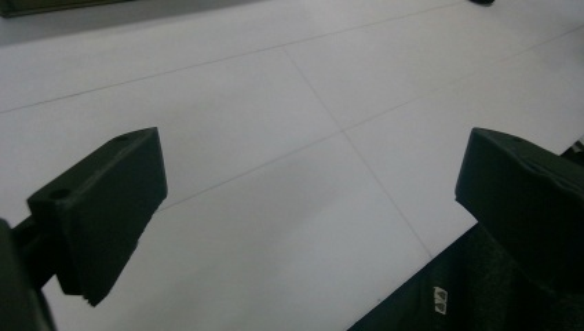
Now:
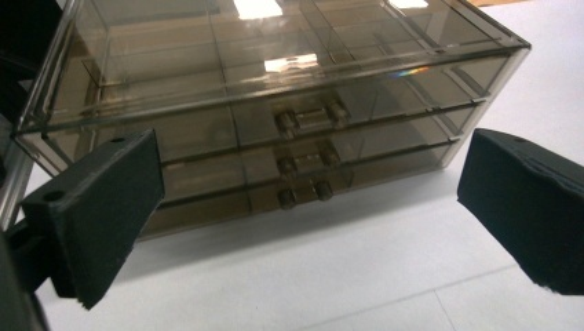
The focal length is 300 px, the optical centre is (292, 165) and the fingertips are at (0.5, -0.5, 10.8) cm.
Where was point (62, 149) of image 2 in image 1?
out of view
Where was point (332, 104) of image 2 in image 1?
out of view
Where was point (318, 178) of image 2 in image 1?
out of view
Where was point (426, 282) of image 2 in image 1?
[274, 39]
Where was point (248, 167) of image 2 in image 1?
out of view
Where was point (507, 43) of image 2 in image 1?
out of view
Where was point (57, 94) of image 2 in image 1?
out of view
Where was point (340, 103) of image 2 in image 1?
out of view
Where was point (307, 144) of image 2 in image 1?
out of view
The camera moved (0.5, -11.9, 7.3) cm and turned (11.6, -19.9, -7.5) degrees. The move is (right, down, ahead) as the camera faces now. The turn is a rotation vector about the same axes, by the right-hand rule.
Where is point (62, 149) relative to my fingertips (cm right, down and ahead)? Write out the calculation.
Match in image 1: out of view, so can't triangulate
Estimated depth ≈ 12.2 cm
Right of the camera = (x - centre x) · depth / focal length = (62 - 292) · 12.2 / 300 = -9.4 cm
Down from the camera = (y - centre y) · depth / focal length = (149 - 165) · 12.2 / 300 = -0.7 cm
Offset = (right, down, depth) - fingertips = (-9.4, -0.7, 12.2) - (0.5, -0.5, 10.8) = (-9.9, -0.2, 1.4) cm
Would closing now pinch that exact spot? no
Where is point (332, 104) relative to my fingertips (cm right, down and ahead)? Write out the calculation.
Match in image 1: out of view, so can't triangulate
Estimated depth ≈ 14.6 cm
Right of the camera = (x - centre x) · depth / focal length = (332 - 292) · 14.6 / 300 = 1.9 cm
Down from the camera = (y - centre y) · depth / focal length = (104 - 165) · 14.6 / 300 = -3.0 cm
Offset = (right, down, depth) - fingertips = (1.9, -3.0, 14.6) - (0.5, -0.5, 10.8) = (1.4, -2.5, 3.8) cm
Would closing now pinch that exact spot? no
